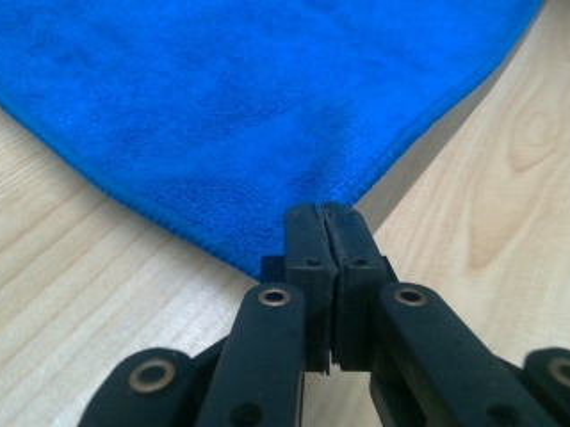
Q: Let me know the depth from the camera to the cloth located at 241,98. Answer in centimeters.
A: 16.7
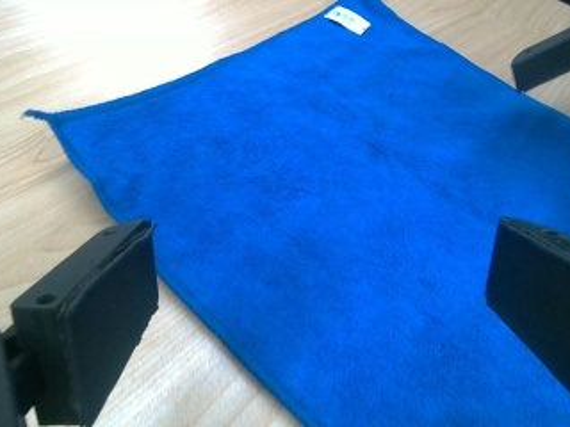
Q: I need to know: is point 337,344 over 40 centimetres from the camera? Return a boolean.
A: False
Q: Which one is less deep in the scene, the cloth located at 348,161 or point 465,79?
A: cloth located at 348,161
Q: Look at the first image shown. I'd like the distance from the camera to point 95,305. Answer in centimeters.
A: 12.2
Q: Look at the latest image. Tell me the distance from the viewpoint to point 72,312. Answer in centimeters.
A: 6.2
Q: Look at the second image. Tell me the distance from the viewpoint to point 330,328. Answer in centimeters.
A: 17.1
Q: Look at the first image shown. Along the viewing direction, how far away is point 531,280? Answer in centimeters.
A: 14.5
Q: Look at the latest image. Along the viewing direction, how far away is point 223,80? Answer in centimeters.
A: 25.8
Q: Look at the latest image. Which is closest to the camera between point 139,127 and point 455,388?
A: point 455,388
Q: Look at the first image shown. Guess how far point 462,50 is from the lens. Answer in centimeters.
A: 20.1
